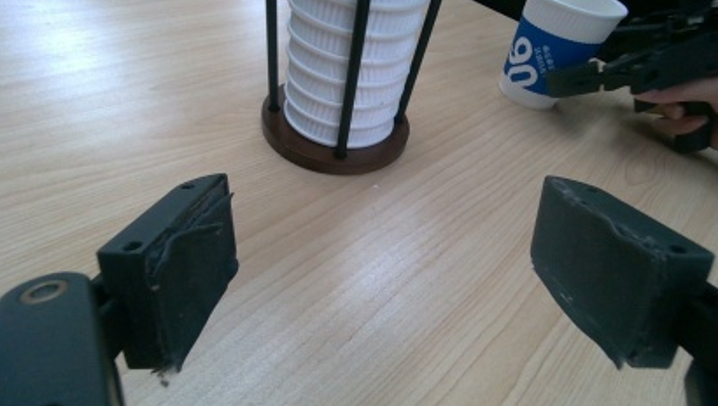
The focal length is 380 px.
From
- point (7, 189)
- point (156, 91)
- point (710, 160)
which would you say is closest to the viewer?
point (7, 189)

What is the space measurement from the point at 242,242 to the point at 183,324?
0.418 feet

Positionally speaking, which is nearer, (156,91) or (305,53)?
(305,53)

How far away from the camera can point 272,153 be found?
25.4 centimetres

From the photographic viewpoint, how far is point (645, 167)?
1.053 ft

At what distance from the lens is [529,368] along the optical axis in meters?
0.179

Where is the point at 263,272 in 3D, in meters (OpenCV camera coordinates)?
(-0.048, 0.035, 0.192)

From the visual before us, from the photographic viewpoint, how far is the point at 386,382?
0.539 feet

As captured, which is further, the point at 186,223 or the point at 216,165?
the point at 216,165

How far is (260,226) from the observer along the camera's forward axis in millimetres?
210

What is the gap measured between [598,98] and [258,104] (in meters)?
0.347

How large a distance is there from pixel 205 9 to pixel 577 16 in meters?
0.343

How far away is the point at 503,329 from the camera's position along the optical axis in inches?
7.53

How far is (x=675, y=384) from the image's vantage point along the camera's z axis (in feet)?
0.612

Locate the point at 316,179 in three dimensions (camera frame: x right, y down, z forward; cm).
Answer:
(-2.7, -1.5, 24.3)

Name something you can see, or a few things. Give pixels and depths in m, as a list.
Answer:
- lone cup (557, 44): 0.307 m

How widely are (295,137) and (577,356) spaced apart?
0.666 ft

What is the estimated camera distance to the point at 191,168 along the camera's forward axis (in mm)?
231
